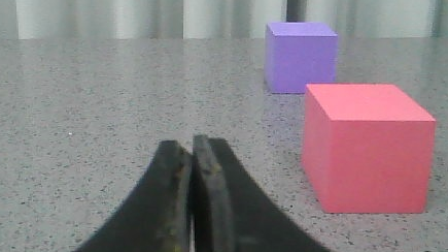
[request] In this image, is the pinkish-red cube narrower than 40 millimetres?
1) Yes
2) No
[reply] 2)
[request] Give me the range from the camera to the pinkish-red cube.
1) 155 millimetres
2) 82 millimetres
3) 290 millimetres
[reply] 3)
